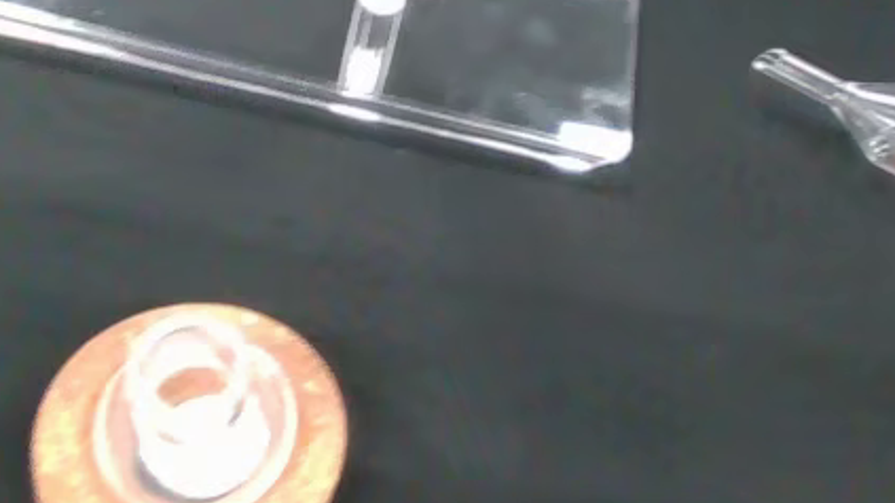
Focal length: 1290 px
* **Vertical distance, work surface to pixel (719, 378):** 0.000 m.
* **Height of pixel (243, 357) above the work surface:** 0.043 m.
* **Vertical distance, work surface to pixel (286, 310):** 0.000 m.
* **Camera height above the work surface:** 0.365 m.
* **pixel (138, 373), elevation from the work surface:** 0.049 m.
